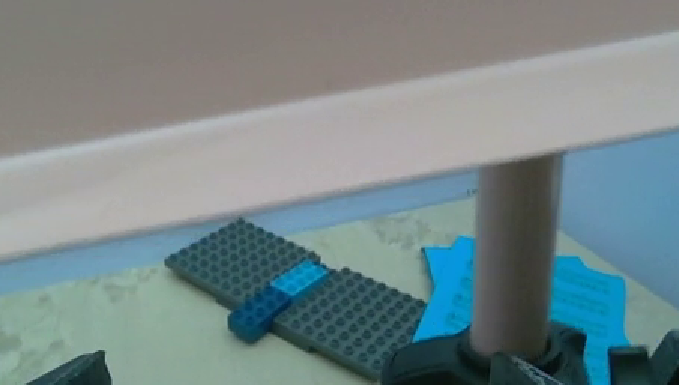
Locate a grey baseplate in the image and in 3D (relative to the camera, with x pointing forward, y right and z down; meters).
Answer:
(317, 294), at (0.688, -0.024, 0.110)

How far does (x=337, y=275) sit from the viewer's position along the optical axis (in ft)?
2.351

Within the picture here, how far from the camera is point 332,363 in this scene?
24.42 inches

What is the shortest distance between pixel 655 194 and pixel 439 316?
32.9 cm

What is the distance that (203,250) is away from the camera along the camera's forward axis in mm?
741

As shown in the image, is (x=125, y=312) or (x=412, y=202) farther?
(x=412, y=202)

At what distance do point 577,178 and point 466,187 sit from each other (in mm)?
166

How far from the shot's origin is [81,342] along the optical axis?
0.618m

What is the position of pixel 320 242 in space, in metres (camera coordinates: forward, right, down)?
(0.818, -0.024, 0.065)

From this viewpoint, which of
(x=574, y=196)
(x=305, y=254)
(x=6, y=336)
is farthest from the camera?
(x=574, y=196)

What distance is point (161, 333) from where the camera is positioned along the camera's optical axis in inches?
25.19

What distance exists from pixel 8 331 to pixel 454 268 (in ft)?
1.604

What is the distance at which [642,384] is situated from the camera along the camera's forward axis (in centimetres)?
19.3

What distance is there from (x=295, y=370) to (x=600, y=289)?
1.288 ft

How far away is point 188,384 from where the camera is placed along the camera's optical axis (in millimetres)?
579

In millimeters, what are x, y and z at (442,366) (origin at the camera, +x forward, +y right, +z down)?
(161, 26, 44)

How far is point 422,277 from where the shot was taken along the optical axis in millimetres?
770

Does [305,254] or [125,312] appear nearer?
[125,312]
